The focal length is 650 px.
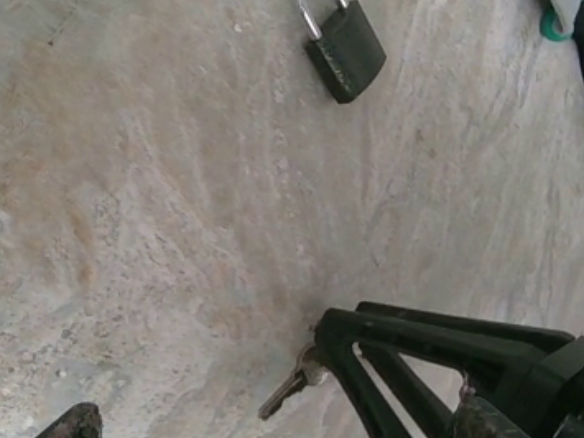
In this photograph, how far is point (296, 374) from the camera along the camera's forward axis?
25.2cm

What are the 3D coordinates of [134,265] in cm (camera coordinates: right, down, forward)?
(-5.0, 1.5, 20.1)

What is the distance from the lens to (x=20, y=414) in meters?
0.18

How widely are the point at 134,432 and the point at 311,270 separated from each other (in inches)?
3.63

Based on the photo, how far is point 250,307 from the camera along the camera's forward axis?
23.6cm

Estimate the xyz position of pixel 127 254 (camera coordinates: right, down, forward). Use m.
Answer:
(-0.051, 0.011, 0.199)

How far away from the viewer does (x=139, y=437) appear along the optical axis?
0.20 metres

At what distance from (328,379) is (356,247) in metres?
0.06

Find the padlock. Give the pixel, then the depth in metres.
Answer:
(339, 51), 0.250 metres

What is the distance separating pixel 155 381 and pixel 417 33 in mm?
198

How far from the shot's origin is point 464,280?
33.8 cm

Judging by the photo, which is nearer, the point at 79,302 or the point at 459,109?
the point at 79,302

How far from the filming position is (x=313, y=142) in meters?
0.26

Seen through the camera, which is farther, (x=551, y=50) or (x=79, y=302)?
(x=551, y=50)

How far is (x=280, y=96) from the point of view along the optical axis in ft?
0.80

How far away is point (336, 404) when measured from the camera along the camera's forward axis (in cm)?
26.9

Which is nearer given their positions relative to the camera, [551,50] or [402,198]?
[402,198]

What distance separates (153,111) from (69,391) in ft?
0.29
